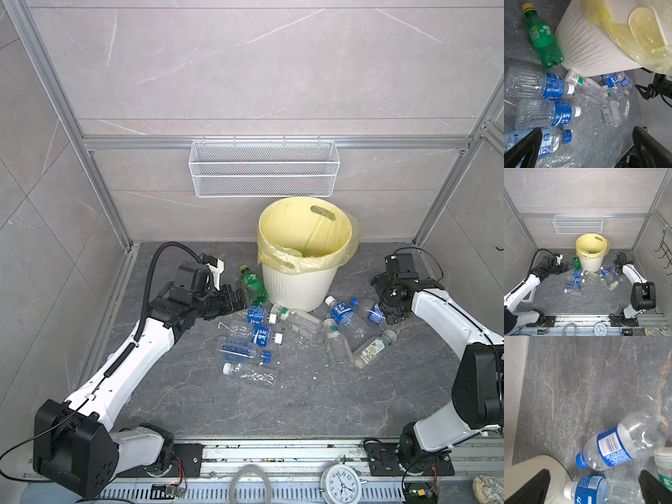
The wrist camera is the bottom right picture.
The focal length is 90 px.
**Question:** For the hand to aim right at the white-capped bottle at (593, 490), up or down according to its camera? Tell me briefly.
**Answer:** Head down to aim at the white-capped bottle at (593, 490).

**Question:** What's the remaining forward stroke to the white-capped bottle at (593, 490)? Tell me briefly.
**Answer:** 0.035 meters ahead.

